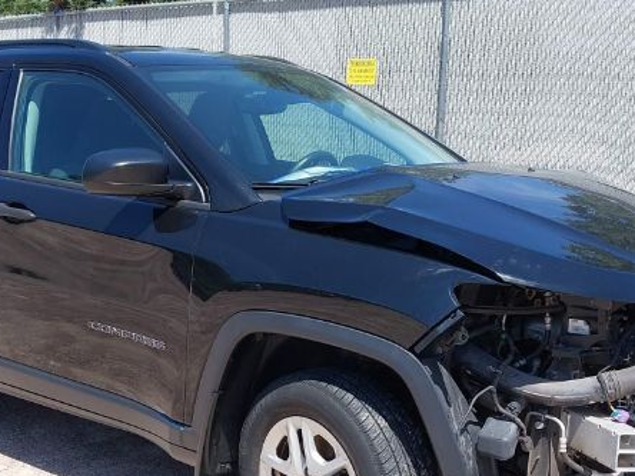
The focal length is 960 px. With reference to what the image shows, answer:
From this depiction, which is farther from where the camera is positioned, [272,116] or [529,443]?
[272,116]

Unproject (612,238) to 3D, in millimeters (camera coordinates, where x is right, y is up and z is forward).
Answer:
(949, -2, 3158)

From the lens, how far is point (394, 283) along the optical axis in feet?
9.76

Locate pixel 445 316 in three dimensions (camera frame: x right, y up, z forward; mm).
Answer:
(380, -235, 2875)

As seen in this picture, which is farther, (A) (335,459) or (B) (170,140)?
(B) (170,140)

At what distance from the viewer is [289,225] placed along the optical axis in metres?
3.27

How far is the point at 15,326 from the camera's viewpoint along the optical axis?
4.11 metres

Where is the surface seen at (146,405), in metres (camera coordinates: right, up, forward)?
(-0.66, -0.65, 3.66)

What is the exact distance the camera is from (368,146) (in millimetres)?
4296

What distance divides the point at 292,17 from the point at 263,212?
846cm

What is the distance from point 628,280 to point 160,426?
177 cm

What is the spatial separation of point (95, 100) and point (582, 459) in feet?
7.82

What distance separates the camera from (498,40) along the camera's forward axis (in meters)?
9.95

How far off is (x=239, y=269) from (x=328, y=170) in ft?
2.37

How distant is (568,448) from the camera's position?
9.87 ft

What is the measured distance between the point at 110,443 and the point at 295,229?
2.12 metres

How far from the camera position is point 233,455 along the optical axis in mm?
3514

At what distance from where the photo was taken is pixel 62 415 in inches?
205

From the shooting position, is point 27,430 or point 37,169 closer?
point 37,169

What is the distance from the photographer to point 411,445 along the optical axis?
3.01 meters

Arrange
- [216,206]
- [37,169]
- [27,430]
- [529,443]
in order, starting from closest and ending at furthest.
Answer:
[529,443], [216,206], [37,169], [27,430]

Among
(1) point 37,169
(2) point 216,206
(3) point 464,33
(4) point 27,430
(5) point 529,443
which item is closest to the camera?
(5) point 529,443

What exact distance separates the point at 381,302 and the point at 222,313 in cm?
66
